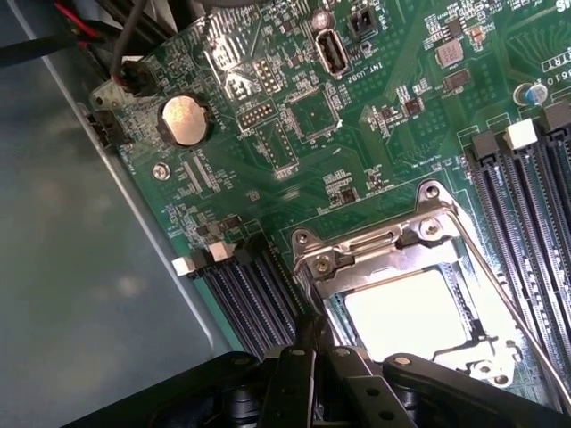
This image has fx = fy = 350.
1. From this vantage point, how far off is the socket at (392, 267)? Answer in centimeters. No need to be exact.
around 14cm
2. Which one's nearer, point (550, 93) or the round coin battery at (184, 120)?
point (550, 93)
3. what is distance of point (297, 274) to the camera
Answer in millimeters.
around 156mm
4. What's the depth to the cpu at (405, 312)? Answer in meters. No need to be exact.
around 0.15m
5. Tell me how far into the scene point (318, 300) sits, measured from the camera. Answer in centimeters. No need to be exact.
around 16cm
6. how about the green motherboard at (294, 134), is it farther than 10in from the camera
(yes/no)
no
